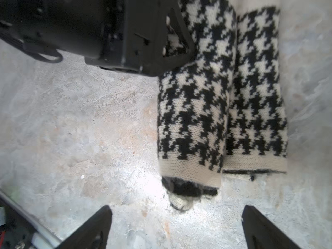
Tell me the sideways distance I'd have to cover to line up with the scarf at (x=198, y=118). 20 mm to the right
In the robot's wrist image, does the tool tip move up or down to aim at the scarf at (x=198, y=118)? up
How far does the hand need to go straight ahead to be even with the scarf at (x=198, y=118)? 66 mm
